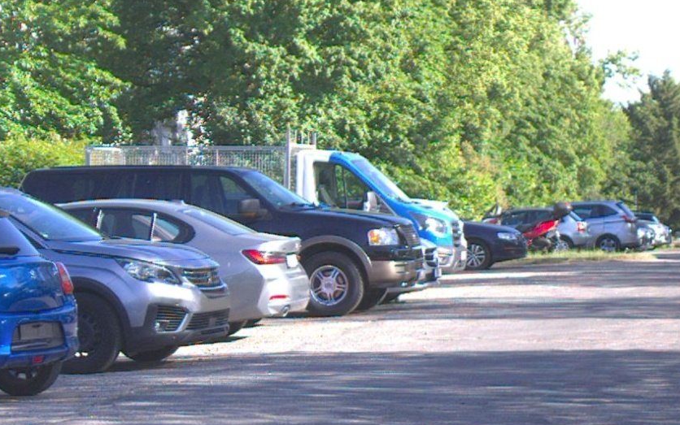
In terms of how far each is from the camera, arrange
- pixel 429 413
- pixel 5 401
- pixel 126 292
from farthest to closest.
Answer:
pixel 126 292
pixel 5 401
pixel 429 413

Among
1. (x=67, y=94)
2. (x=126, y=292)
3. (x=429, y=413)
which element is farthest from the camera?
(x=67, y=94)

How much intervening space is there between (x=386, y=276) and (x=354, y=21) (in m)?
43.6

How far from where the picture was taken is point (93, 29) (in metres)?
77.6

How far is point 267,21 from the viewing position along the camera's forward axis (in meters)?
76.1

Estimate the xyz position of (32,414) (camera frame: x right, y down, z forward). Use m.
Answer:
(-2.06, 1.35, 18.61)

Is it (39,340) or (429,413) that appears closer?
(429,413)

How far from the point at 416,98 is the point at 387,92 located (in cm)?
87

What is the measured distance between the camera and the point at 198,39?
260ft

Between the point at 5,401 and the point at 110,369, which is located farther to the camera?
the point at 110,369

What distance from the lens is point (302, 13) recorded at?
7612 cm

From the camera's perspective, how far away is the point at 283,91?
7621 centimetres

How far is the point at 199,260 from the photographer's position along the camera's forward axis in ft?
77.8

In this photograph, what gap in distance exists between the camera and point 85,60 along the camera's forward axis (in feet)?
246

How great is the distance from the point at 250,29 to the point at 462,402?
57.2 meters

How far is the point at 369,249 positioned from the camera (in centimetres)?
3366

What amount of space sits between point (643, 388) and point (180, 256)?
16.3ft

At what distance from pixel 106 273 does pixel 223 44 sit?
54.2 meters

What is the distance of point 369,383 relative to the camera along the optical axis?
20.9 metres

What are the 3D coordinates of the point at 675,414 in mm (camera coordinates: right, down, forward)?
(2169, 1304, 18190)

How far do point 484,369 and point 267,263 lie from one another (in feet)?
18.5

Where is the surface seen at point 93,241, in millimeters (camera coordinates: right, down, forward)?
(-2098, 249, 23607)

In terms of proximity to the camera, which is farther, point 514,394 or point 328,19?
point 328,19
